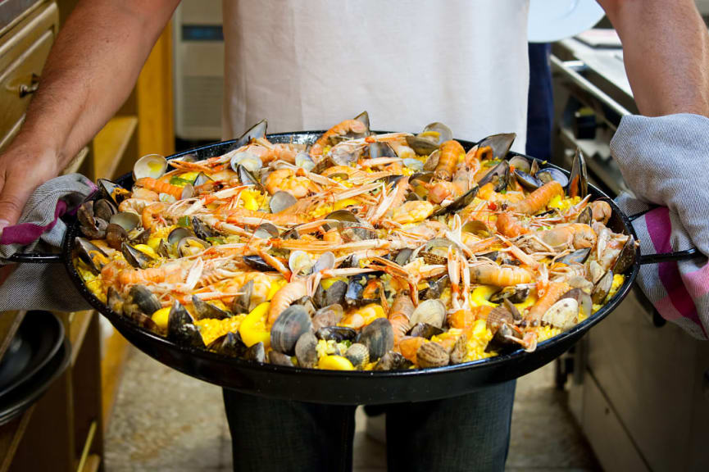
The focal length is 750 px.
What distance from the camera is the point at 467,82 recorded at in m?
1.50

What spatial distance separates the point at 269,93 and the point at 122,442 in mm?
1240

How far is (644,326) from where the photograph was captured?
1.75 metres

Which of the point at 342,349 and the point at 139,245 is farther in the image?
the point at 139,245

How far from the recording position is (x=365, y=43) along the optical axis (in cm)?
148

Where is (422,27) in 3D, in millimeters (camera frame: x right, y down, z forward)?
(133, -408, 1474)

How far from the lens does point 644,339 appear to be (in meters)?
1.75

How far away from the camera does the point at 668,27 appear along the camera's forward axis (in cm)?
125

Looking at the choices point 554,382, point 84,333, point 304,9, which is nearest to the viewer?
point 304,9

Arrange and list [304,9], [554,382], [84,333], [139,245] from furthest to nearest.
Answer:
[554,382], [84,333], [304,9], [139,245]

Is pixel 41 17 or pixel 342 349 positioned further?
pixel 41 17

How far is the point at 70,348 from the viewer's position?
1604 millimetres

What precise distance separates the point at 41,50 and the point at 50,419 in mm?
809

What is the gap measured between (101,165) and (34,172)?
3.48 ft

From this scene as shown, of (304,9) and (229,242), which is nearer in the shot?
(229,242)

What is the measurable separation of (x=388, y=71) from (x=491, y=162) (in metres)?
0.35

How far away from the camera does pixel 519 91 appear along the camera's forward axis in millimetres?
1564

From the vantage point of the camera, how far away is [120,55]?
1298 millimetres

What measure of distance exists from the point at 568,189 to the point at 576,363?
117 cm

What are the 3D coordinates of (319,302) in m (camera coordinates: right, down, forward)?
(-0.04, 0.08, 0.87)

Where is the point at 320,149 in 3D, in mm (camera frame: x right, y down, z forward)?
(-60, -151, 1312)

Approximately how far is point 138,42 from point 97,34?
0.07m

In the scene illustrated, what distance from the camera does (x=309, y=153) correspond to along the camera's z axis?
1.30 meters
